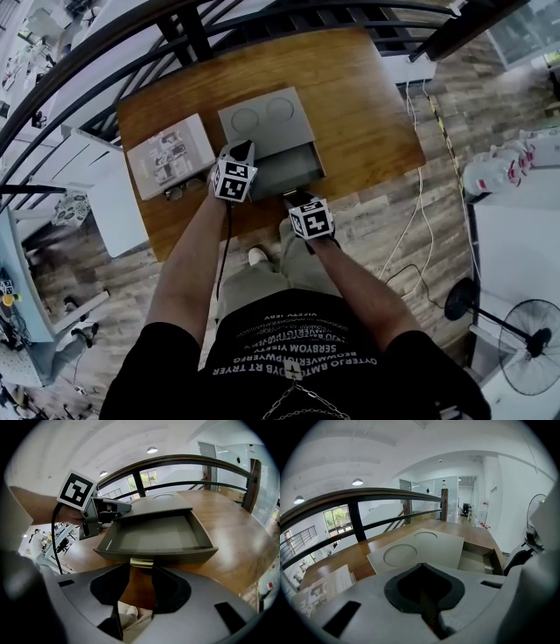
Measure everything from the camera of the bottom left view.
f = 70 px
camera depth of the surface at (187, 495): 0.33 m
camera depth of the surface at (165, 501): 0.20 m
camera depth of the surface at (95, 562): 0.17 m
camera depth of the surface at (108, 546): 0.19 m
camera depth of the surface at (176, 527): 0.16 m
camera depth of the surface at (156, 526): 0.18 m
